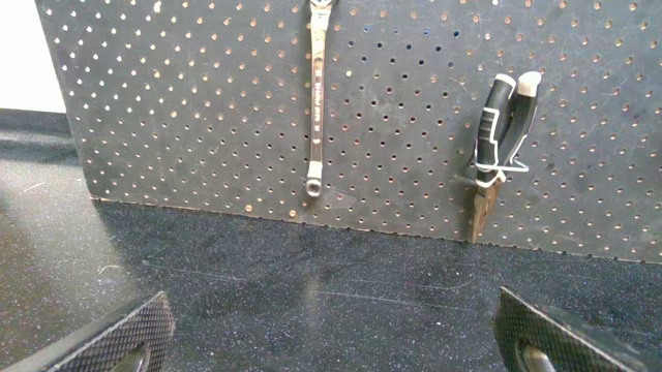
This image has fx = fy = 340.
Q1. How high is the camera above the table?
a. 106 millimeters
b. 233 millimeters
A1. b. 233 millimeters

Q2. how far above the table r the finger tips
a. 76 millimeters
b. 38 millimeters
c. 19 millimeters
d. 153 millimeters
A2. d. 153 millimeters

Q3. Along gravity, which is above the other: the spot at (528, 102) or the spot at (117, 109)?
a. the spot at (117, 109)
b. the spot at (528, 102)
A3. b. the spot at (528, 102)

